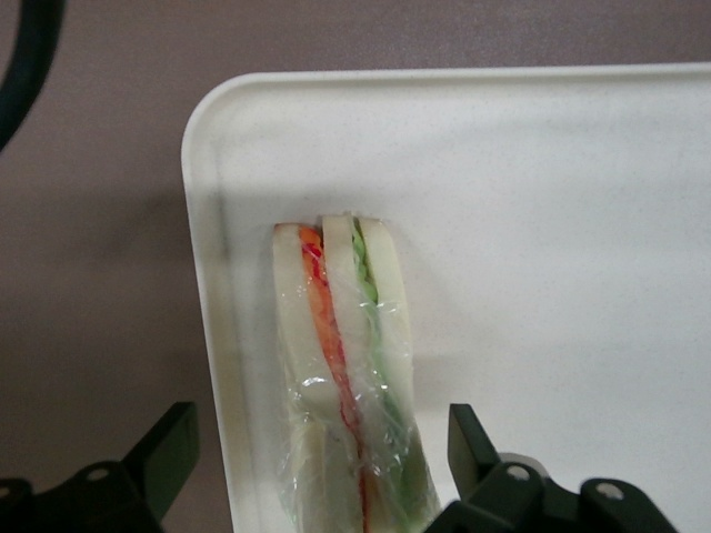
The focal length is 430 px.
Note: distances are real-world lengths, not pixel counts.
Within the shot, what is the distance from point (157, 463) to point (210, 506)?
14.1 centimetres

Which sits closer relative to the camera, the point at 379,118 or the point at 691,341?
the point at 379,118

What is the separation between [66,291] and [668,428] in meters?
0.303

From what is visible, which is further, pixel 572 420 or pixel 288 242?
pixel 572 420

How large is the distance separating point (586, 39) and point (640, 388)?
16.3 cm

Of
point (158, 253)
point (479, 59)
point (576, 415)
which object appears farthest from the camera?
point (576, 415)

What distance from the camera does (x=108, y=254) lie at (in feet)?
0.640

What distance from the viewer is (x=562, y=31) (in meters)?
0.169

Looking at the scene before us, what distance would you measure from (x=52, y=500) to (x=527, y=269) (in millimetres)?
184

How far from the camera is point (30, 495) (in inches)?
4.06

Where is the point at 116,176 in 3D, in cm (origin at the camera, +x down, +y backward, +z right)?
(-4.2, -18.5, -10.5)

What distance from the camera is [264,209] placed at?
186mm

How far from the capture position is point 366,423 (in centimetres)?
14.7

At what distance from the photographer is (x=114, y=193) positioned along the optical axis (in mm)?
187

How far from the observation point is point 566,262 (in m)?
0.194

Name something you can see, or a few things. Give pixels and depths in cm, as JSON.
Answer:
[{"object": "tray", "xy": [554, 200], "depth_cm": 18.6}, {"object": "sandwich", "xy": [350, 372], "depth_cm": 15.2}]

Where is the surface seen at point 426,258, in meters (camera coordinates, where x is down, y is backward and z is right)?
(-0.006, -0.193, 0.030)

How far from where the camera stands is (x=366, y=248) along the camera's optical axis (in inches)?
7.00
